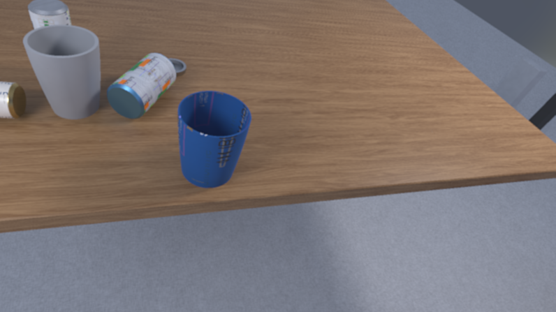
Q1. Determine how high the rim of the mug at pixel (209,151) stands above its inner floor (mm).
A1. 108

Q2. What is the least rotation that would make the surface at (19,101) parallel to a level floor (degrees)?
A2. 90

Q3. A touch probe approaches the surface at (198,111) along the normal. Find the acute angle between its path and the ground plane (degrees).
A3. 4

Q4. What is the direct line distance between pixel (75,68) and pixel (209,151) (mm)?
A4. 228

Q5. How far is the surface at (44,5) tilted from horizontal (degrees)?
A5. 0

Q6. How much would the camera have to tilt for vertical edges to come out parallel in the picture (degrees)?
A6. 43

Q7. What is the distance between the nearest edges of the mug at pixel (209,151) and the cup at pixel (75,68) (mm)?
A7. 154

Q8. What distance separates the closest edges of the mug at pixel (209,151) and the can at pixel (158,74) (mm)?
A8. 94

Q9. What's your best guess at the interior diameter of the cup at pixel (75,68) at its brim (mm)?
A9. 85

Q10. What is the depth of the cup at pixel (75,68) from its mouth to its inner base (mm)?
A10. 116

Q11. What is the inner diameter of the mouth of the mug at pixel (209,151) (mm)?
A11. 93

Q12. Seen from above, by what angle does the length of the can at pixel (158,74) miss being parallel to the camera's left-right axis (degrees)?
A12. 76

